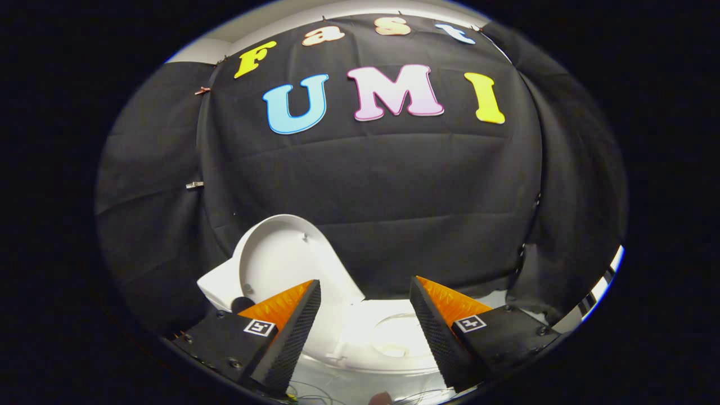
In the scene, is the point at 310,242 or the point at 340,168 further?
the point at 340,168

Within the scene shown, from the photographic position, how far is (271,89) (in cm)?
59.8

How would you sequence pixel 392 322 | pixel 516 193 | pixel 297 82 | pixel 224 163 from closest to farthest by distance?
pixel 392 322 → pixel 297 82 → pixel 516 193 → pixel 224 163

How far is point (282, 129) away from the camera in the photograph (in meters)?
0.662

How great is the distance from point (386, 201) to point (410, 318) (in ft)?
1.641

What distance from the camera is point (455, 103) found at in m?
0.565

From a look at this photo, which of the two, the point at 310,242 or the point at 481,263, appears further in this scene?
the point at 481,263

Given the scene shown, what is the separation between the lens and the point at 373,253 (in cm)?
80.7

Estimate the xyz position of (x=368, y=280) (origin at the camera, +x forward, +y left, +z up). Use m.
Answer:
(0.858, -0.018, -0.403)

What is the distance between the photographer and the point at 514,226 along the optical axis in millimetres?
705

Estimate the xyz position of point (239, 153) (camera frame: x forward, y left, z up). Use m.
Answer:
(0.707, 0.613, 0.314)

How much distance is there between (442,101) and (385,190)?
49.6 centimetres

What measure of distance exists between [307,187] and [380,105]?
1.576ft

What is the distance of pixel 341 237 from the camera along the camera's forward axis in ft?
2.598

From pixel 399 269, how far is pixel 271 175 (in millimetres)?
769

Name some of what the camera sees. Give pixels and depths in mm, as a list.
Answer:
- toilet lid (281, 261): 353 mm
- black cloth wall (394, 180): 698 mm

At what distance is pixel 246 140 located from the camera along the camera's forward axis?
2.246 ft

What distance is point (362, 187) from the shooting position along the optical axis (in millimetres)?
717
